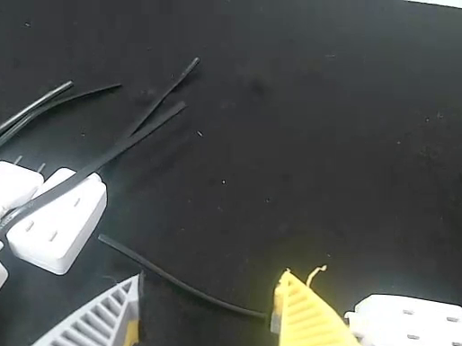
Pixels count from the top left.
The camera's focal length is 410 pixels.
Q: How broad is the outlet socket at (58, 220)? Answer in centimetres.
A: About 3 cm across.
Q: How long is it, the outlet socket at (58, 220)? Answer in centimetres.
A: Somewhere around 5 cm.
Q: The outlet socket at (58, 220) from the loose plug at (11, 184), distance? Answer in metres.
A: ~0.03 m
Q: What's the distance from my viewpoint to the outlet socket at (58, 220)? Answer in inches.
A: Around 8 in.
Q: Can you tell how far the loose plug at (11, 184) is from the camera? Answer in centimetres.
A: It's 20 cm away.
